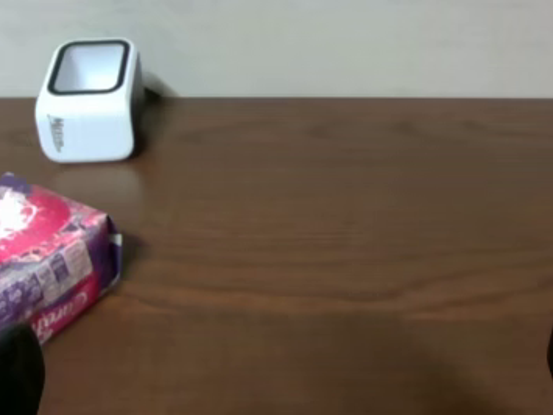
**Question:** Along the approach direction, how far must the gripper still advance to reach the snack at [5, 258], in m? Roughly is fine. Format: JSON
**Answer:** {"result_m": 0.17}

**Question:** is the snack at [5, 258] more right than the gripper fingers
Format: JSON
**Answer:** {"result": false}

